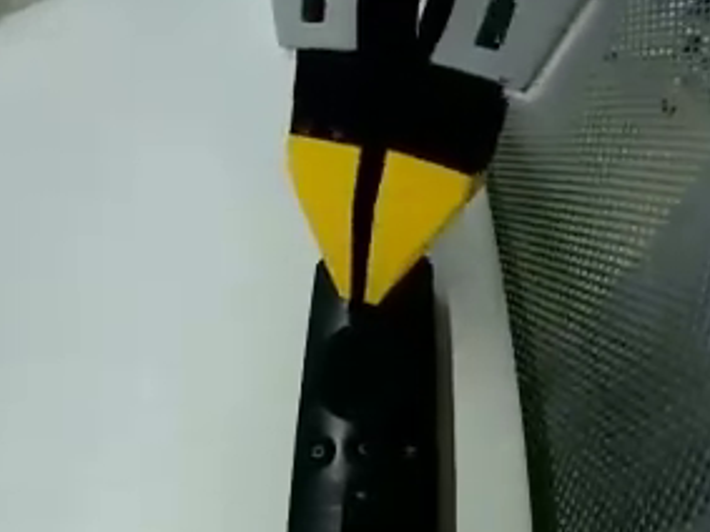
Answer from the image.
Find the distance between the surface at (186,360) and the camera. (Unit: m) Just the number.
0.165
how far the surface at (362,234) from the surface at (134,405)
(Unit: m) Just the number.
0.090
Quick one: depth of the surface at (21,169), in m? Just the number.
0.241
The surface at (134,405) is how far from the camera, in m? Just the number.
0.156
